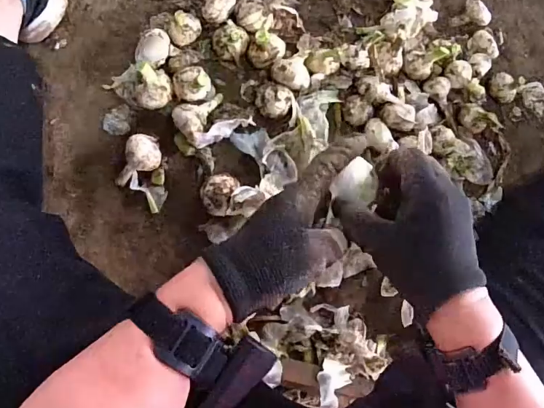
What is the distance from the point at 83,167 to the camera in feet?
1.790

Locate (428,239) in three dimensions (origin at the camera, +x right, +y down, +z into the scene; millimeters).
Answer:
(114, 24, 313)

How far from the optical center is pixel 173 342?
0.269 metres

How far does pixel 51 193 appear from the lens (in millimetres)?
548

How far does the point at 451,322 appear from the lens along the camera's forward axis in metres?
0.291

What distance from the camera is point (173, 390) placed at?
0.270m

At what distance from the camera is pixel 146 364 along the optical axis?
260mm

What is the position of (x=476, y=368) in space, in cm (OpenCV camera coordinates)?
(14.6, 11.4, 28.1)

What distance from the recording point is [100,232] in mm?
550

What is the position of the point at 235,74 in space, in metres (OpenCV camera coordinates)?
(-0.048, -0.169, 0.567)

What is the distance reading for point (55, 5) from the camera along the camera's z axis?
49.1 cm

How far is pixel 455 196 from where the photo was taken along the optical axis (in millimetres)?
308
